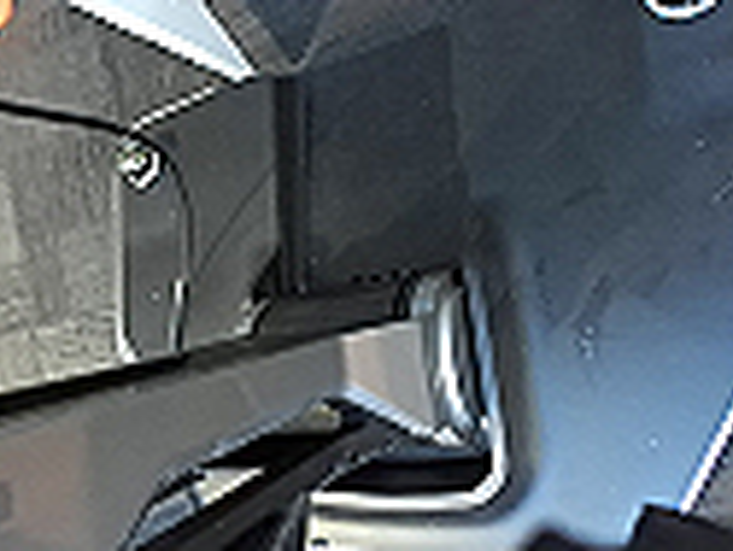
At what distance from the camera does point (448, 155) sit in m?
0.46

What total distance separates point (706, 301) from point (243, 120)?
1.470 feet

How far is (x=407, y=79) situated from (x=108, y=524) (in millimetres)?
458

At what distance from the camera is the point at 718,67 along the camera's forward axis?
1.137 ft

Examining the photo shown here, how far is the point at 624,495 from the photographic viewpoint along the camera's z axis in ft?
1.15

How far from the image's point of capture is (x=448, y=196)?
17.97 inches

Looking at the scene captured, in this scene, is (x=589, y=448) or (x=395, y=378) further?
(x=589, y=448)

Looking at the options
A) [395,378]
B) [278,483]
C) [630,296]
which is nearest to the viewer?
[278,483]

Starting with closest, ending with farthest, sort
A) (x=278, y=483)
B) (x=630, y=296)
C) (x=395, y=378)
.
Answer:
(x=278, y=483), (x=395, y=378), (x=630, y=296)

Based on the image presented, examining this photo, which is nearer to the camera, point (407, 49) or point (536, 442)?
point (536, 442)

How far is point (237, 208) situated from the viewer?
0.53 meters

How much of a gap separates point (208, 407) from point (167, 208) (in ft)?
1.45

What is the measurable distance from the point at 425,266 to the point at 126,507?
34.2 cm

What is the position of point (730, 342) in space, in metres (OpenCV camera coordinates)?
(0.242, 0.045, 0.330)

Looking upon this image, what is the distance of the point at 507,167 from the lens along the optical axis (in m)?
0.41

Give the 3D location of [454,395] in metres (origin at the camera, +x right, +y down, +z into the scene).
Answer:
(0.058, 0.079, 0.333)

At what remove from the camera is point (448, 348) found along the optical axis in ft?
1.10

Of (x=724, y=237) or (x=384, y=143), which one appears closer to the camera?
(x=724, y=237)

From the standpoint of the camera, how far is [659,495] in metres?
0.34

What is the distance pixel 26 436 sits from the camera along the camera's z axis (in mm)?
128

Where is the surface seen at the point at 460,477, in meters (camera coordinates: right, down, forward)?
(0.075, 0.162, 0.405)

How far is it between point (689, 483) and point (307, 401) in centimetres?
27.6

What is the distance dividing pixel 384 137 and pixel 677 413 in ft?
1.12
